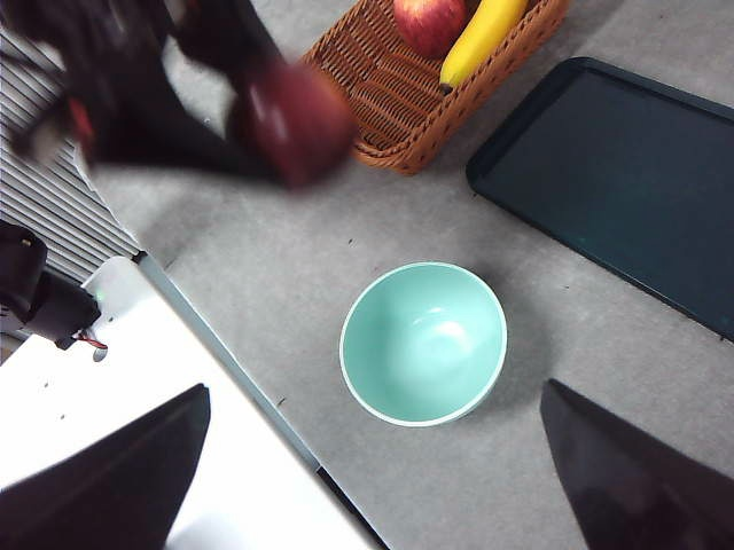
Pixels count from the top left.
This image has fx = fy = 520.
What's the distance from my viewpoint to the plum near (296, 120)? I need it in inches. 9.3 in.
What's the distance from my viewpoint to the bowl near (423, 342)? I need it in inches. 16.1 in.
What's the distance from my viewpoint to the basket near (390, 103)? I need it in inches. 21.1 in.
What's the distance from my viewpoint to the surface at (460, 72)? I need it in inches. 18.3 in.
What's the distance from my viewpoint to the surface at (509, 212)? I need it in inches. 17.3 in.
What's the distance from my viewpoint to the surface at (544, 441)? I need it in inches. 13.9 in.
